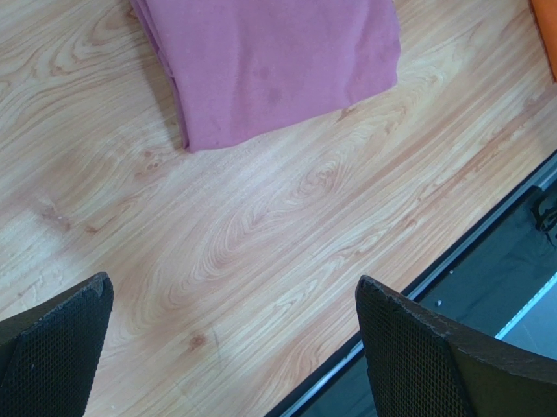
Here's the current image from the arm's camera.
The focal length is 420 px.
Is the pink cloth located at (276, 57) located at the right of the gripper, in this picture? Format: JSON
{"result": true}
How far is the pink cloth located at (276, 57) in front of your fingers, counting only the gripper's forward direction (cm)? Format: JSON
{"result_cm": 28.0}
